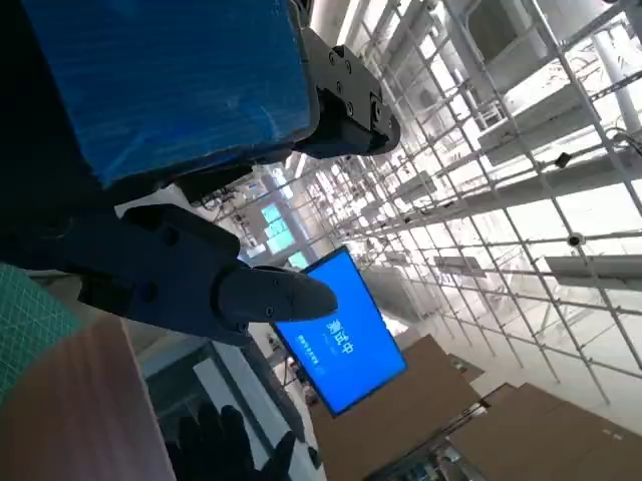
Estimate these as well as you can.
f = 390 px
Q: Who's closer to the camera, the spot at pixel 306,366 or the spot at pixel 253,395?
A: The spot at pixel 253,395
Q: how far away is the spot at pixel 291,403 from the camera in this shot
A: Roughly 1.31 metres
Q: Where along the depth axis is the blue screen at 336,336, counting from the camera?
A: Roughly 1.33 metres
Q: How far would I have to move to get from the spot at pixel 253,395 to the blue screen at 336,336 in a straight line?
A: Roughly 0.35 metres
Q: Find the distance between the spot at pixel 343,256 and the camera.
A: Roughly 1.31 metres
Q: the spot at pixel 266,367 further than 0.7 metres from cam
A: Yes
